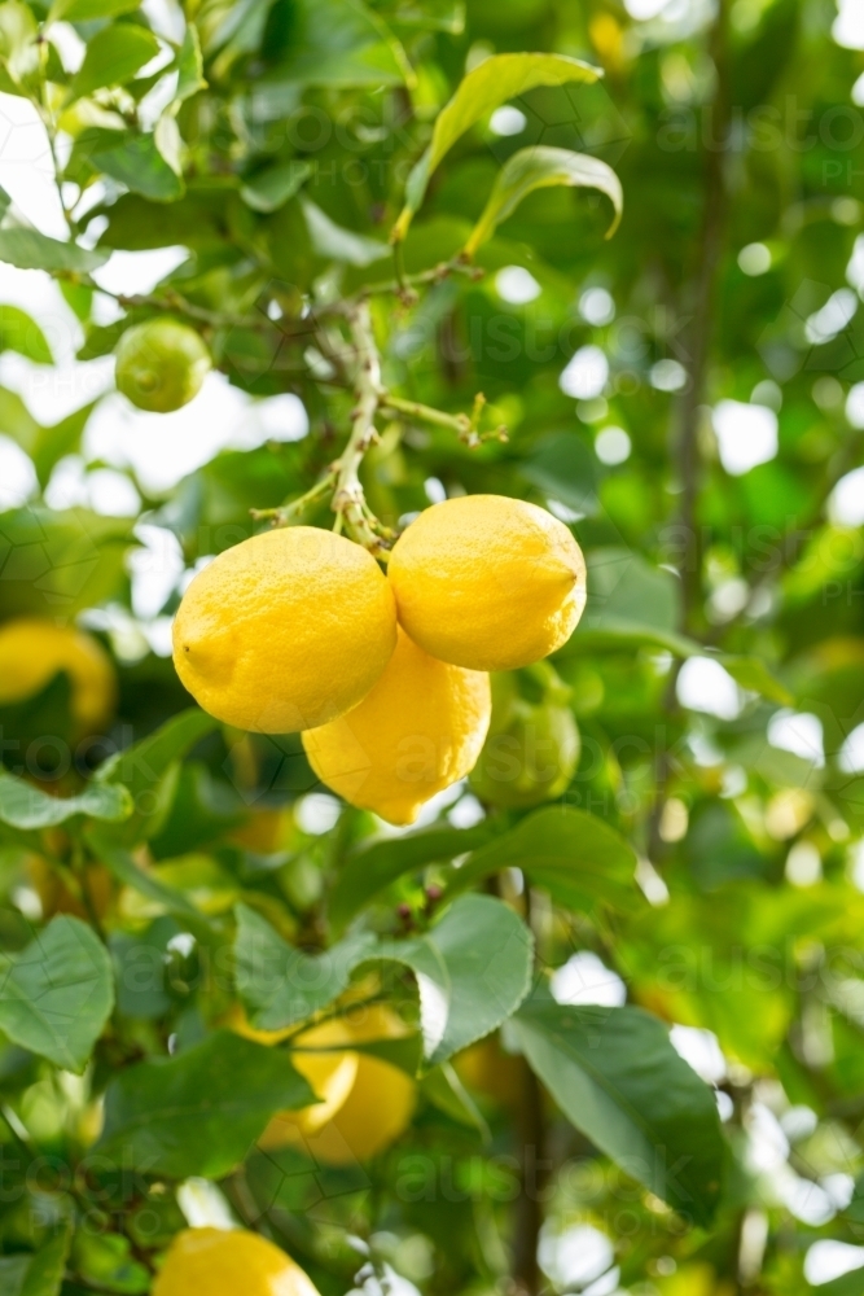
How wide is the lemon near (285, 630), for grasping purposes? Use inches. Leave out the unit.
2.4
How far should the jaws open to grab the unripe green lemon near (526, 748)? Use inches. Leave out the unit.
1.5
Tell me if the green leaf near (631, 1097) would slide into a 4 in opening without touching the sides. Yes or no?
yes
i need the depth for the green leaf near (631, 1097)
Use inches. Leave out the unit.
30.0
Need the cluster of lemons's length. Use inches. Leave out the unit.
5.1
Compute the depth of the lemon near (285, 630) in camera coordinates. Use inches. Leave out the unit.
23.9
Figure out the length of the unripe green lemon near (526, 748). Use inches. Leave out the unit.
2.4
